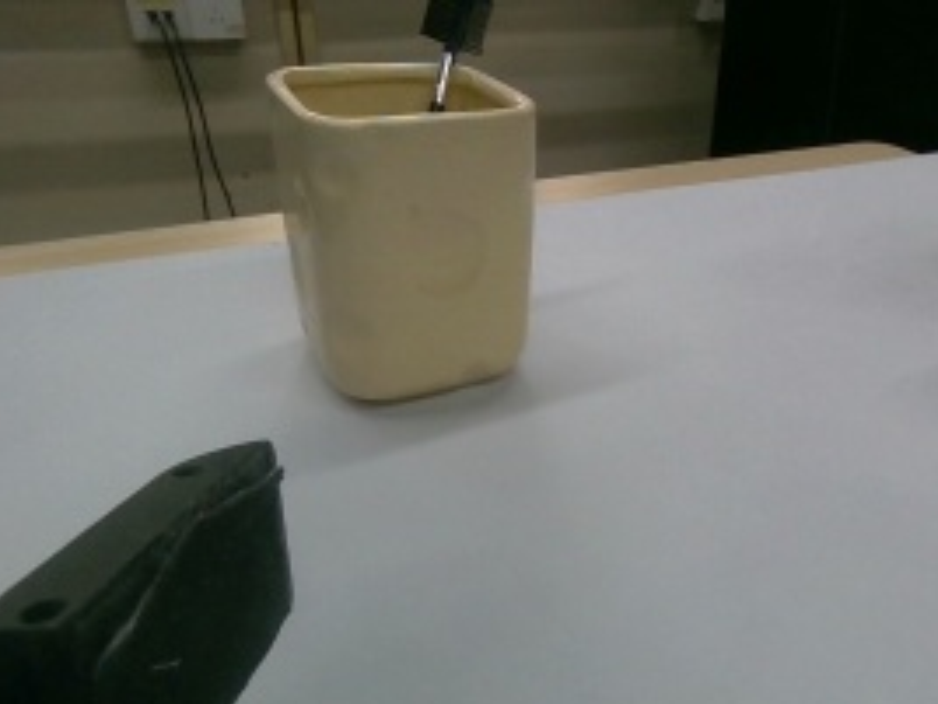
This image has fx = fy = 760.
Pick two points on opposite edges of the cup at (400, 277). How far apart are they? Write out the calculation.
Real size ~ 13.3 cm
Endpoints: (400, 64), (400, 397)
Size in the image = 397 - 64 = 333 px
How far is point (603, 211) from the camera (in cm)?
48.4
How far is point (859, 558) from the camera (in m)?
0.245
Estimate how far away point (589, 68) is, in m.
1.655
